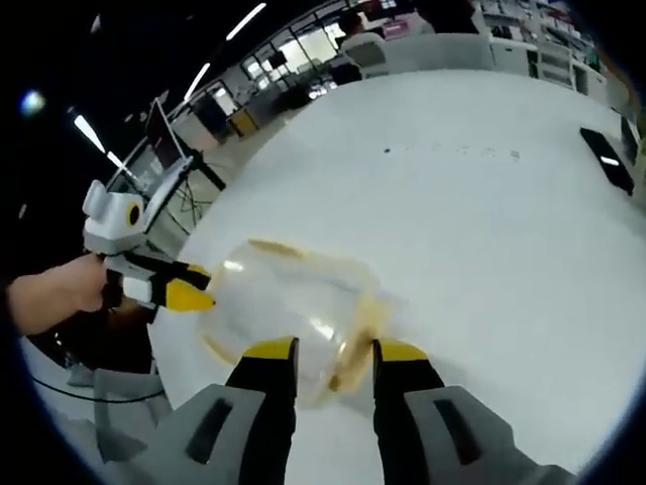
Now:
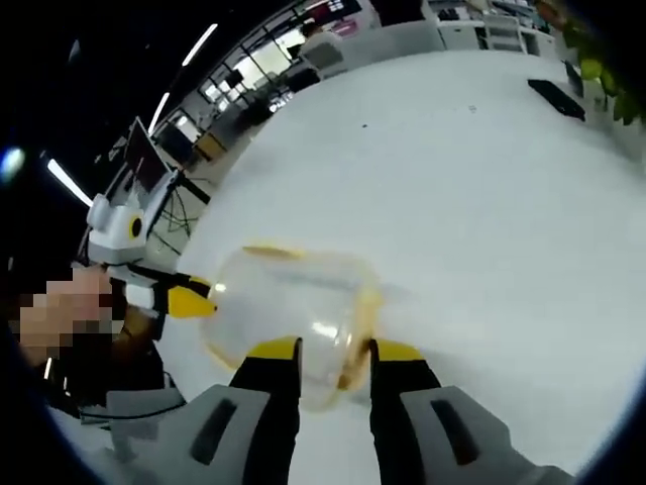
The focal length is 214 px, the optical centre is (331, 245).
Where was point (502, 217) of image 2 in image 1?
[508, 326]
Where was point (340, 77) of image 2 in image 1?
[381, 79]
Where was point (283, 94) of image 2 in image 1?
[325, 82]
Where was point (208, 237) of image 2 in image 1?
[209, 236]
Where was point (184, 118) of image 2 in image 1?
[222, 90]
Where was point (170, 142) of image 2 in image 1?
[205, 111]
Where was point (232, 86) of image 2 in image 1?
[275, 67]
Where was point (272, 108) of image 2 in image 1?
[311, 95]
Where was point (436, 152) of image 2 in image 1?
[462, 210]
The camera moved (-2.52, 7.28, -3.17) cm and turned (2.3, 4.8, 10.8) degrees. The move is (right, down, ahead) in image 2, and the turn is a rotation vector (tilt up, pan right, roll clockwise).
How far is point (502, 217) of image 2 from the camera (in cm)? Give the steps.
Same point in image 1: (508, 326)
Lens distortion: too large to triangulate
Depth ≈ 16.5 cm
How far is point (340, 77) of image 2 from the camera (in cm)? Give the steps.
Same point in image 1: (381, 79)
Lens distortion: too large to triangulate
Depth ≈ 70.7 cm
